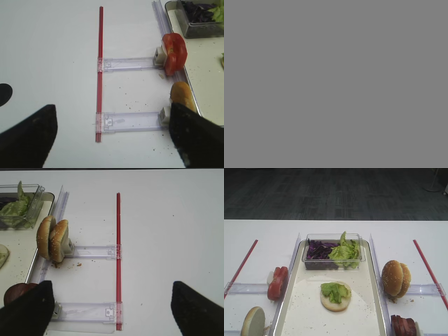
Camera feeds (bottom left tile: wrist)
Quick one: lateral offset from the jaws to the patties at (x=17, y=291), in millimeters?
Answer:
154 mm to the left.
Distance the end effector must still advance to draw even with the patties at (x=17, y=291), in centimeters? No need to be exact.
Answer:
14 cm.
